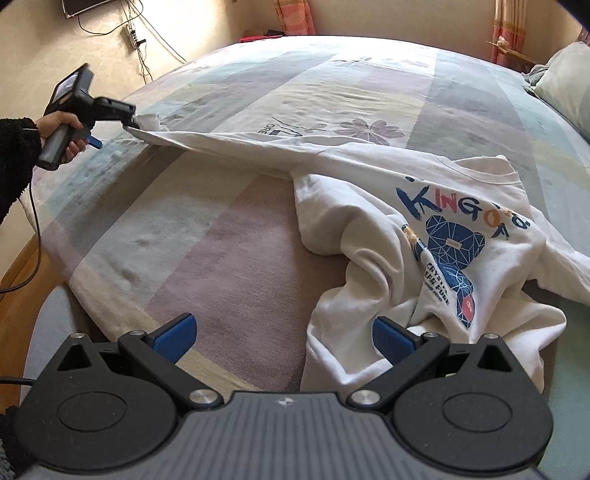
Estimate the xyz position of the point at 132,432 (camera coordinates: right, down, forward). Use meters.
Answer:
(-0.032, 0.037, 0.042)

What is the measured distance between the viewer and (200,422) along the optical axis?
0.05 meters

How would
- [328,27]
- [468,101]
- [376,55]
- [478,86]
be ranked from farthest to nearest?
[328,27], [376,55], [478,86], [468,101]

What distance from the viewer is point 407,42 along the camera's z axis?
98.0cm

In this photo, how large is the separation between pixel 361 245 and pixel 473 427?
173 millimetres

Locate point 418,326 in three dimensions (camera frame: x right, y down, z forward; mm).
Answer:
(92, 51, 173)

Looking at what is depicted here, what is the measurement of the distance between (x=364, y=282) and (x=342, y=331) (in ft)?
0.13

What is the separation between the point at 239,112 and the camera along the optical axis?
51.5cm

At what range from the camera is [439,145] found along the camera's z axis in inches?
14.06

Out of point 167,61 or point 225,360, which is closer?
point 225,360

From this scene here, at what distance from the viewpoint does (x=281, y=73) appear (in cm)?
66.4

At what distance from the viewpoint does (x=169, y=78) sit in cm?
93.4

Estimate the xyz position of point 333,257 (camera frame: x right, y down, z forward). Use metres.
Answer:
(0.045, 0.003, 0.264)

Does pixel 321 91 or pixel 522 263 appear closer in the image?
pixel 522 263

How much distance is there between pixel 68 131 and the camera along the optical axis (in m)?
0.30

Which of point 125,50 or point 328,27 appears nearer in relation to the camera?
point 125,50

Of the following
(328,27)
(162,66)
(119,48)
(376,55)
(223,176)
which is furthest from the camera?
(328,27)

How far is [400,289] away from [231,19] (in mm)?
2749

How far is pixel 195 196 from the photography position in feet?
1.17

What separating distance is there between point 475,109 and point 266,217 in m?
0.53

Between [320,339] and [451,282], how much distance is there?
10.7 centimetres

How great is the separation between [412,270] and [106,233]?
40.0 centimetres

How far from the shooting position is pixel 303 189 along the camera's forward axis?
0.30 meters
